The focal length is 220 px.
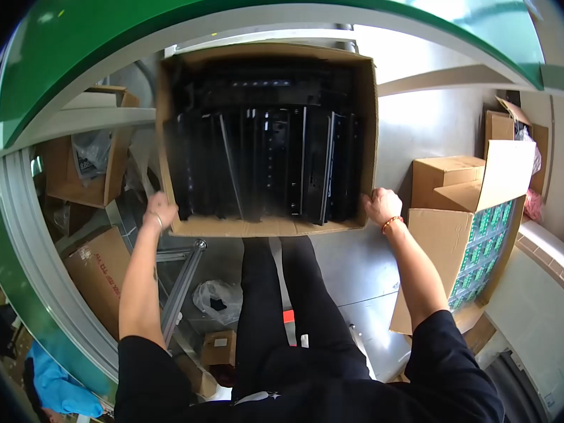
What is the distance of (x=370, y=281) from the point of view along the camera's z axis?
124.3cm

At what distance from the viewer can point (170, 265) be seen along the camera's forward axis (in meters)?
1.137

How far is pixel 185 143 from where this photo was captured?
0.449 m

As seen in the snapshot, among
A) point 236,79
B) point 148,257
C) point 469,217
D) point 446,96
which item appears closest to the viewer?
point 148,257

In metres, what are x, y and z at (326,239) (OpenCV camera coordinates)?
(0.231, 0.143, 1.098)

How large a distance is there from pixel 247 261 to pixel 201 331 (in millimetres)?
1021

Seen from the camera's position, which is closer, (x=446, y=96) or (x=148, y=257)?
(x=148, y=257)

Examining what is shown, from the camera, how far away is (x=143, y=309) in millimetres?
255

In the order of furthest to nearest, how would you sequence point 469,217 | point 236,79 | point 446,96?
1. point 446,96
2. point 469,217
3. point 236,79

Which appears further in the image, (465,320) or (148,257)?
(465,320)

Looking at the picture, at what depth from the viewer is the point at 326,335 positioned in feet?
1.620

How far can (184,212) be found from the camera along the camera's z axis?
0.508m

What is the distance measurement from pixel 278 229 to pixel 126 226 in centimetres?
75.8

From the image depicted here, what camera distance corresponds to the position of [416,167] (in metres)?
0.918

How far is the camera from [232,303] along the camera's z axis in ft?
3.532

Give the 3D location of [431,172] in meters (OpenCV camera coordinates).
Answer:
(0.646, -0.173, 0.767)

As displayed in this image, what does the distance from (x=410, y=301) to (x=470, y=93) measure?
1.253 metres

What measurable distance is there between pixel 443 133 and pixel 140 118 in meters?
1.331

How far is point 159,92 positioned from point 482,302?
5.369 feet

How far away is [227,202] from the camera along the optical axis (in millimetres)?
499

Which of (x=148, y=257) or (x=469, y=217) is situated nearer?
(x=148, y=257)

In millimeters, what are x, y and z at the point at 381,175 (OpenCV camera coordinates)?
(467, -172, 934)

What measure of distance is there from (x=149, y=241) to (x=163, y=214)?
2.90 inches
